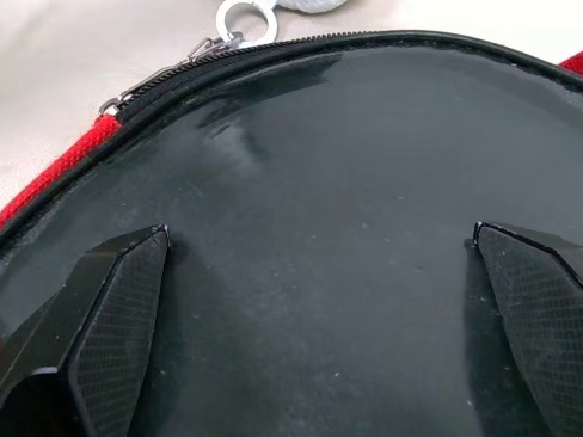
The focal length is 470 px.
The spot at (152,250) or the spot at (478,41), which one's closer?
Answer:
The spot at (152,250).
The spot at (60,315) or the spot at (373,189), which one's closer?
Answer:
The spot at (60,315).
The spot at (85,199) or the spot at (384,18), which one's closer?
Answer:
The spot at (85,199).
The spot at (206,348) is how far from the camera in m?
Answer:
0.093 m.
